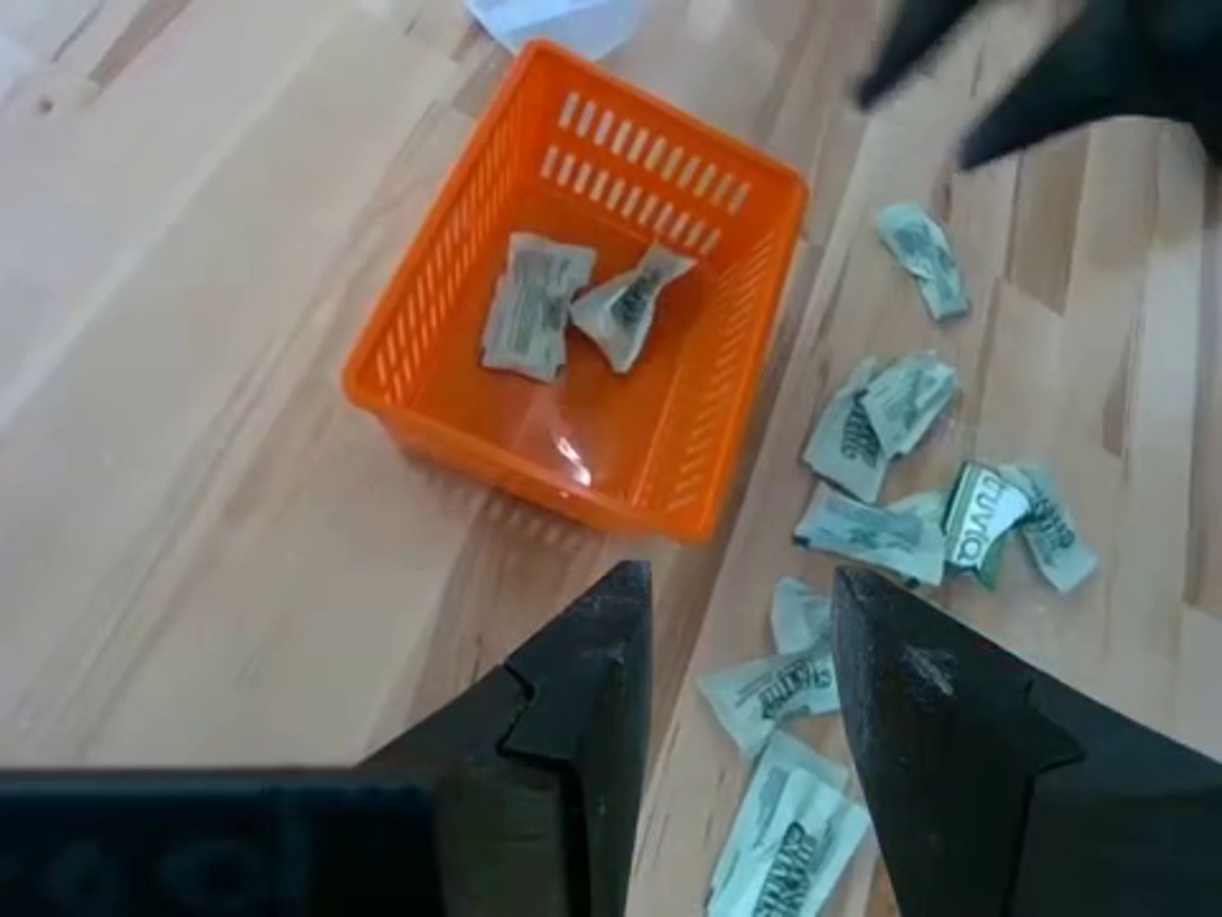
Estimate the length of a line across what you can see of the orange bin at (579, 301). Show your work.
Physical size: about 11.3 cm
Edge pixels: (425, 217), (758, 383)
Size in pixels = sqrt((758 - 425)^2 + (383 - 217)^2) = 372 px
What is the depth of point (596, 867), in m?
0.073
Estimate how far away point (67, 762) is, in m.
0.217
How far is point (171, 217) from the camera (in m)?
0.273
